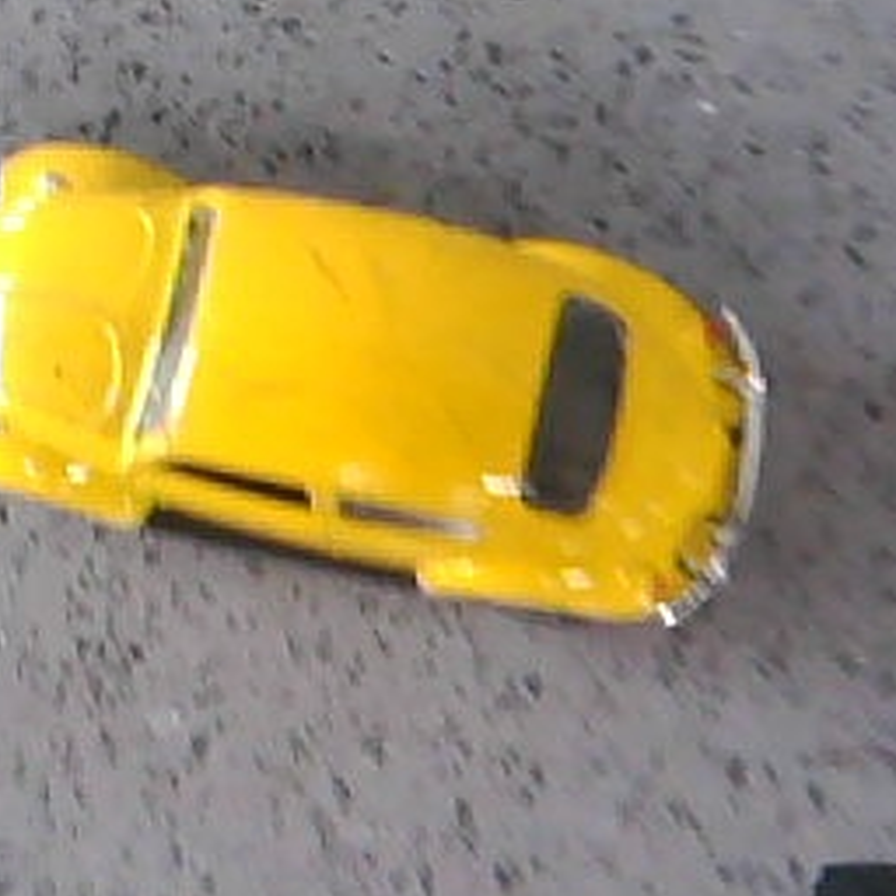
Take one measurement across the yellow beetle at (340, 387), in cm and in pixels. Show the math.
Real span ≈ 4.4 cm
Opposite edges: (307, 549), (377, 210)
Apparent span = sqrt((377 - 307)^2 + (549 - 210)^2) = 346 px
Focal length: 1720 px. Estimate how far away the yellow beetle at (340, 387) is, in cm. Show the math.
Distance from the camera = focal length * real span / apparent span = 1720 * 4.4 / 346 = 21.9 cm
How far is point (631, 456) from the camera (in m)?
0.213
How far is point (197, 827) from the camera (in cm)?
23.6
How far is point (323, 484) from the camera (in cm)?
21.1
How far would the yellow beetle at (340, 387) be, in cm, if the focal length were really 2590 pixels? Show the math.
Distance from the camera = focal length * real span / apparent span = 2590 * 4.4 / 346 = 32.9 cm
